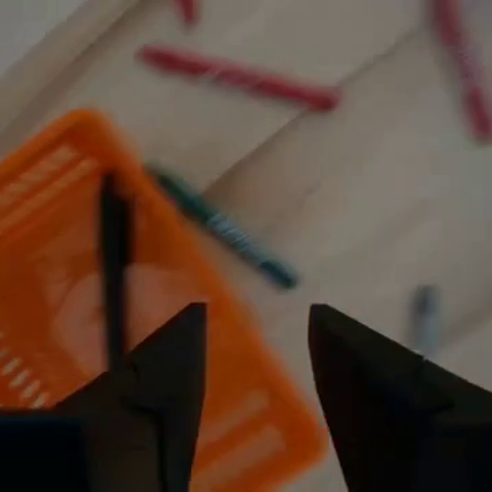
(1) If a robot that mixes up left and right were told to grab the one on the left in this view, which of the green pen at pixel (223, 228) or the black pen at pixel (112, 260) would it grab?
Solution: the green pen
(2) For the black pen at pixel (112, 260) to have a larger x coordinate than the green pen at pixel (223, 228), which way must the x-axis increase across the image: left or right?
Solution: left
